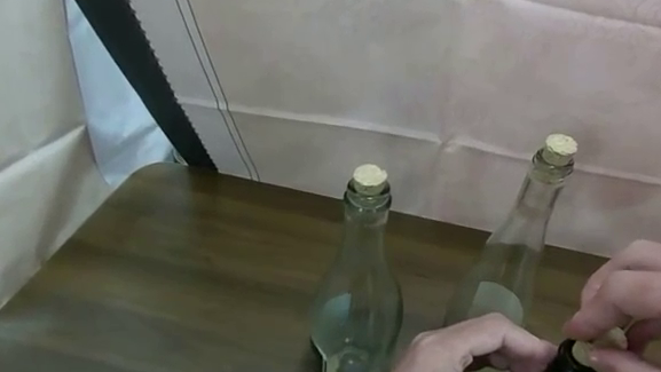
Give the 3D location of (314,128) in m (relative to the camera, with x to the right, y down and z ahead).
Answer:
(-0.016, -0.074, 0.644)

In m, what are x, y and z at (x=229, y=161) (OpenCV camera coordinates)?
(-0.133, -0.036, 0.769)

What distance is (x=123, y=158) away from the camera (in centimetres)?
76.5

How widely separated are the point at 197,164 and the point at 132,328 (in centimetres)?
27.0

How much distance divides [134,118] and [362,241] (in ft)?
1.494

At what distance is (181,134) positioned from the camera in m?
0.726

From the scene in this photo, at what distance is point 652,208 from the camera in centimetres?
58.1

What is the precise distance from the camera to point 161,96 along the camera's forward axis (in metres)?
0.661

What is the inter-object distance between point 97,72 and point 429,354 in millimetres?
510

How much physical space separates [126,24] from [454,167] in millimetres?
372

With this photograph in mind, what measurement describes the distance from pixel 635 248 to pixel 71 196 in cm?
63.7

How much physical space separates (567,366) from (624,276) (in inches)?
3.27

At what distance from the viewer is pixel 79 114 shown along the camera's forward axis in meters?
0.651

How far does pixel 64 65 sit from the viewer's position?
596 millimetres

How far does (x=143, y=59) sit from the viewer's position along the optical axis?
608mm

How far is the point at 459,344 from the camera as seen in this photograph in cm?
30.0

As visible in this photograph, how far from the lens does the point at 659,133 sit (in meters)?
0.486

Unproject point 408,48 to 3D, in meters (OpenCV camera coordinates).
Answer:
(0.075, -0.144, 0.513)
